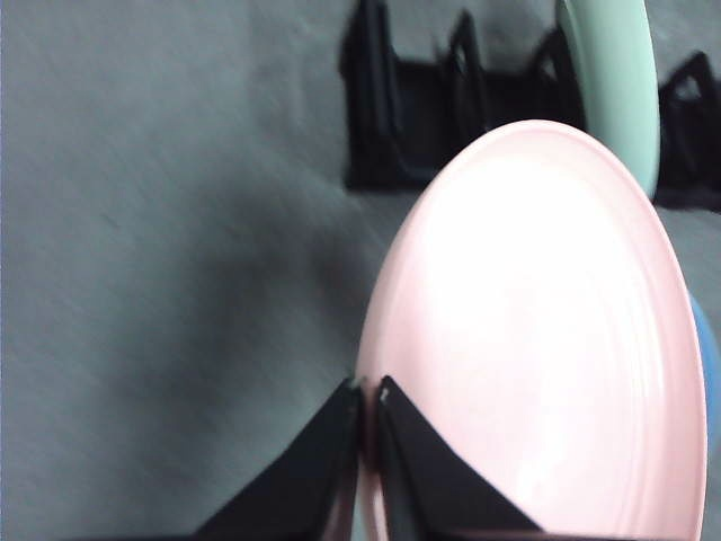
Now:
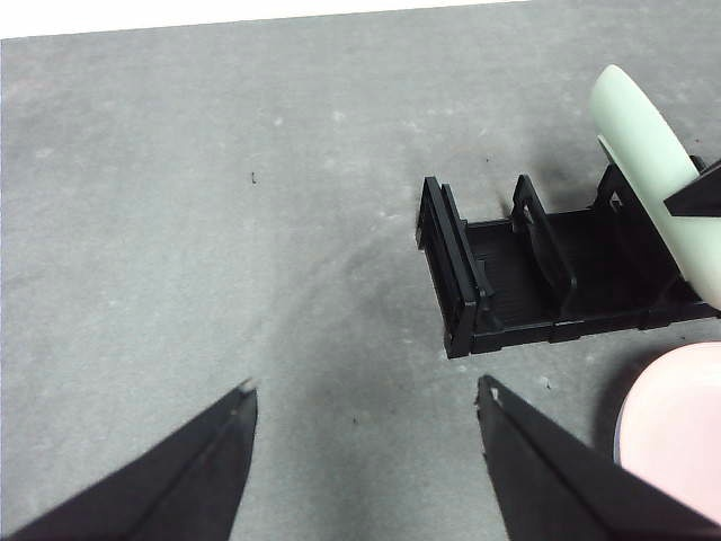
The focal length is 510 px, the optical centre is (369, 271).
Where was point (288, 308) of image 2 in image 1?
[175, 101]
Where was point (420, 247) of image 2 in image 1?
[339, 70]
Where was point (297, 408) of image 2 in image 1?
[170, 211]
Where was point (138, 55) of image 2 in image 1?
out of view
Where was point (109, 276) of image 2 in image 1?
out of view
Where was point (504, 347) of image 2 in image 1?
[404, 194]
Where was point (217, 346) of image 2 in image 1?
[80, 124]
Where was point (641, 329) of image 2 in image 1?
hidden
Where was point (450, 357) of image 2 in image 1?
[347, 192]
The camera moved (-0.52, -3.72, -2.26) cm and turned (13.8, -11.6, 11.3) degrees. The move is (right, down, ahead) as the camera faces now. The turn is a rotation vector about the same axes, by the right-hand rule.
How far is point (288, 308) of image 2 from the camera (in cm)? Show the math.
Match in image 1: (175, 101)
Lens distortion: small
Without the rotation = (175, 101) rotated by (-13.8, 11.6, -11.3) degrees = (276, 262)
Disparity in y = 262 - 308 = -46 px
Pixels from centre = 262 - 271 = -9 px
Depth = (focal length * move down - pixels from centre * move ahead) / disparity = (510 * (-3.72) - (-9) * (-2.26)) / (-46) = (-1897.2 - 20.34) / (-46) = -1917.54 / (-46) = 41.7 cm
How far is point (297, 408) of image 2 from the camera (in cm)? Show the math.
Match in image 1: (170, 211)
Lens distortion: small
Without the rotation = (170, 211) rotated by (-13.8, 11.6, -11.3) degrees = (285, 362)
Disparity in y = 362 - 408 = -46 px
Pixels from centre = 362 - 271 = 91 px
Depth = (focal length * move down - pixels from centre * move ahead) / disparity = (510 * (-3.72) - 91 * (-2.26)) / (-46) = (-1897.2 - (-205.66)) / (-46) = -1691.54 / (-46) = 36.8 cm
